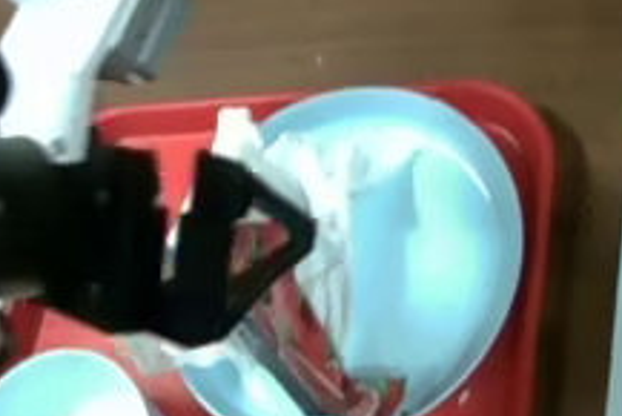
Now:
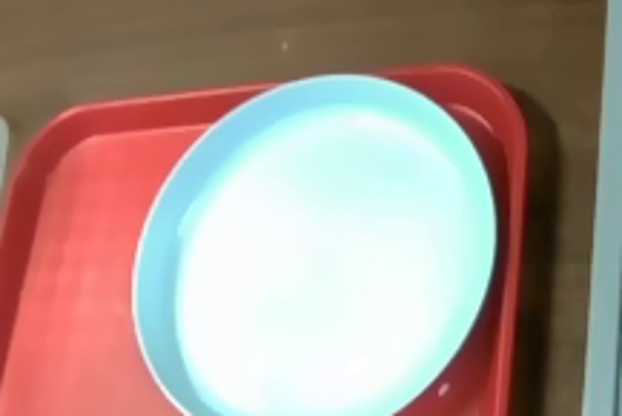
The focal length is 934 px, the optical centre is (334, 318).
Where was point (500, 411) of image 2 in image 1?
out of view
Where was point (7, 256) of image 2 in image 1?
hidden
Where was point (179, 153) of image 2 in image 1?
hidden
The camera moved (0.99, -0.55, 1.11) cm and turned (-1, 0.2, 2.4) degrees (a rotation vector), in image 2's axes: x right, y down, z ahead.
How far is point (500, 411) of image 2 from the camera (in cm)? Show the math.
In image 1: out of view, so can't triangulate
Estimated depth ~ 37.7 cm
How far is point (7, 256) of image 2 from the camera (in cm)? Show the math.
In image 1: hidden, so can't triangulate
Estimated depth ~ 52.1 cm
